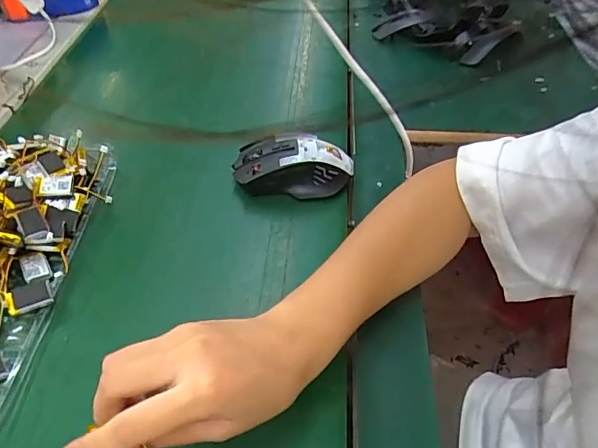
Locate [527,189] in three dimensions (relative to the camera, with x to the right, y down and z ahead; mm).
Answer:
(157, -24, 332)

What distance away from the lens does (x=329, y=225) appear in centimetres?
44.2

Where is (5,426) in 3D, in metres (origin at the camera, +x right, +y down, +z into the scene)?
(-0.192, 0.133, 0.305)

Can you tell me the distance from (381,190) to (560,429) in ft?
0.823

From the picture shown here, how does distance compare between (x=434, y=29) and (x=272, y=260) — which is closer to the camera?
(x=272, y=260)

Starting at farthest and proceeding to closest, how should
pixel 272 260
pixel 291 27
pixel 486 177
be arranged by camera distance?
pixel 291 27
pixel 272 260
pixel 486 177

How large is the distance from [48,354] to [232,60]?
81.9 centimetres

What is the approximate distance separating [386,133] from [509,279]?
0.197m

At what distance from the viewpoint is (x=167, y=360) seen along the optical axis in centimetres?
23.8

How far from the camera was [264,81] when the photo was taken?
1133 mm

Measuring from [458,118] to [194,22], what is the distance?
0.621m

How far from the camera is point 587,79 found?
58.7 cm

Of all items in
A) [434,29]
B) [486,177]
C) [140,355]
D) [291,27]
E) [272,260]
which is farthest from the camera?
[291,27]

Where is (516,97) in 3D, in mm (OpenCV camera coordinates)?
(257, -150, 572)

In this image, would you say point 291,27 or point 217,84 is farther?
point 217,84

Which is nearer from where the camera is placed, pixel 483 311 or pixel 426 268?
pixel 426 268

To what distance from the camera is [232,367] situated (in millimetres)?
239

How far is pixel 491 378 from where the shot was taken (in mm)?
519

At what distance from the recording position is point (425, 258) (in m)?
0.359

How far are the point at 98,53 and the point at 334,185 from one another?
2.071ft

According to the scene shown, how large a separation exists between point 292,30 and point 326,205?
0.596 metres

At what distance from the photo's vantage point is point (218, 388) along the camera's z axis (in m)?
0.228

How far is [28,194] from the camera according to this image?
416 millimetres
